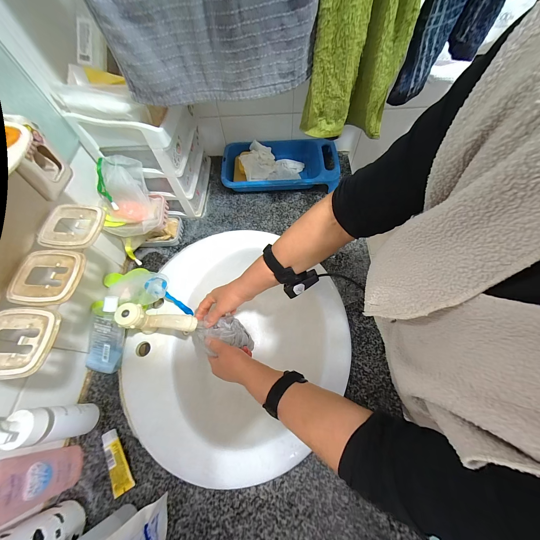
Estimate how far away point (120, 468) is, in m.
0.365
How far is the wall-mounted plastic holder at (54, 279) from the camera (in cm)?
27.5
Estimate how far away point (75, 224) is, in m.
0.299
